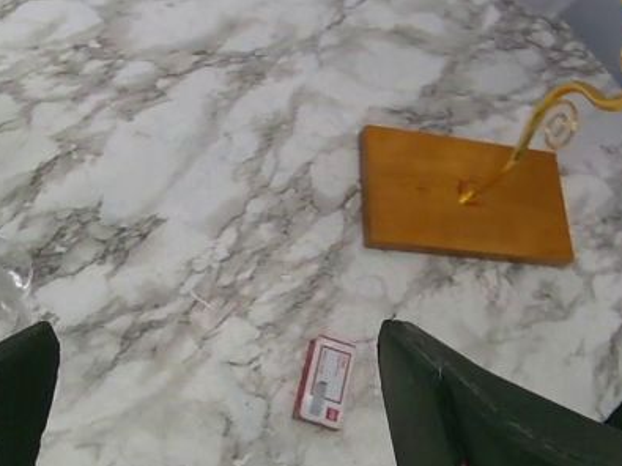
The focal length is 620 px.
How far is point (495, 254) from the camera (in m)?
0.580
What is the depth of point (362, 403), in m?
0.518
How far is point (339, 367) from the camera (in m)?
0.508
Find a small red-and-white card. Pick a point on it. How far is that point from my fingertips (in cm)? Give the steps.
Where the fingertips would meet: at (218, 335), depth ≈ 14.9 cm
Small red-and-white card: at (322, 395), depth ≈ 49.7 cm
Forward = object depth - fingertip depth = 49.7 - 14.9 = 34.8 cm
Right of the fingertips ≈ 6.7 cm
Down from the fingertips ≈ 9.2 cm
Total distance = sqrt(forward^2 + right^2 + down^2) = sqrt(34.8^2 + 6.7^2 + 9.2^2) = 36.6 cm
